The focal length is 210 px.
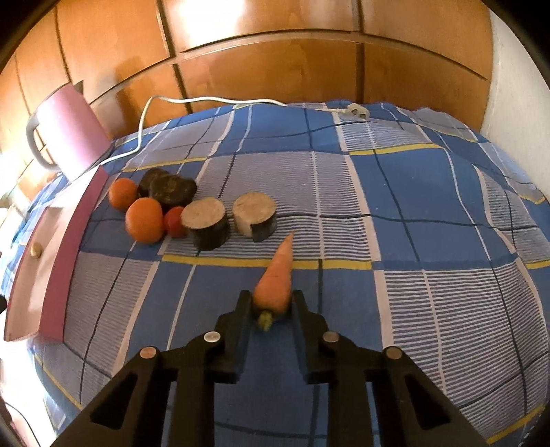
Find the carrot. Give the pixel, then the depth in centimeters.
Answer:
(277, 279), 11.8 centimeters

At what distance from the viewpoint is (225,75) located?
13.11 inches

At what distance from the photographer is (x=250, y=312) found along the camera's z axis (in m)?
0.101

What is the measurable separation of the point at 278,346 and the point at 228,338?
0.043 metres

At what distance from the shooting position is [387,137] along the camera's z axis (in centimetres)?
20.5

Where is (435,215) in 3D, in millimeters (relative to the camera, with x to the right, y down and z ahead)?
(154, -23, 152)

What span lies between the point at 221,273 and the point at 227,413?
0.304ft

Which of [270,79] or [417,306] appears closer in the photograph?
[417,306]

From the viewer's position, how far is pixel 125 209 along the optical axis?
0.661 ft

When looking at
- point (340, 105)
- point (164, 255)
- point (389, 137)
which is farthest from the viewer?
point (340, 105)

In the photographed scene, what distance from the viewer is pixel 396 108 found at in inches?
12.52

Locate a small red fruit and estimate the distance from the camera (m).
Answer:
[174,222], 0.157 m

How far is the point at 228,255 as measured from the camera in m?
0.153

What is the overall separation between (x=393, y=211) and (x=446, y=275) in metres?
0.073

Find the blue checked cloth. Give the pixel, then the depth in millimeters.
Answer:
[395, 193], 175 millimeters

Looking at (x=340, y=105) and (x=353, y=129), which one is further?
(x=340, y=105)

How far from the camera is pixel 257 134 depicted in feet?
0.899

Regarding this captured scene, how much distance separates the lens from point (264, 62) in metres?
0.307

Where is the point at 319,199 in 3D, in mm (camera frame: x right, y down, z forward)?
(43, -36, 180)

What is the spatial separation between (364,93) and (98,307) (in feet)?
1.774
